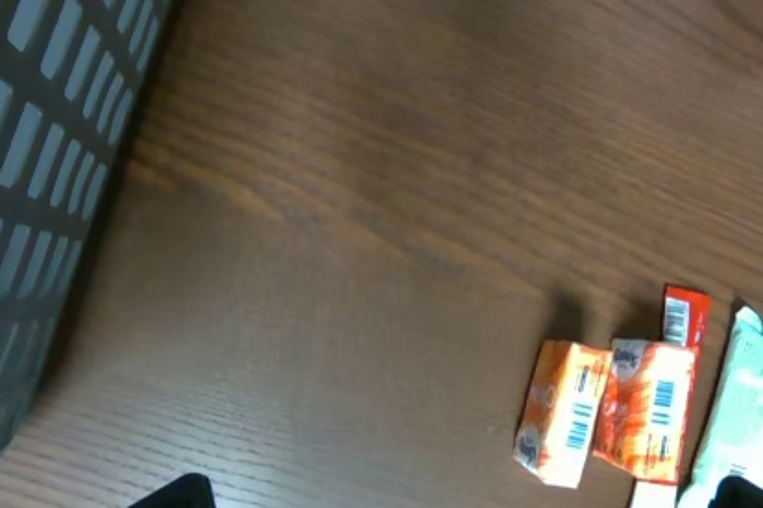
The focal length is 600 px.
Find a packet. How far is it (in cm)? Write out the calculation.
Location: (557, 423)
Endpoints: (541, 480), (579, 343)
Apparent span = √((579 - 541)² + (480 - 343)²) = 142 px
Physical span ≈ 7.4 cm
Depth = focal length × physical span / apparent span = 600 × 7.4 / 142 = 31.3 cm
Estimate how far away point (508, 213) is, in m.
0.364
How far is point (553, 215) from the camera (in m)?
0.370
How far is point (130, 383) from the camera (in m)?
0.316
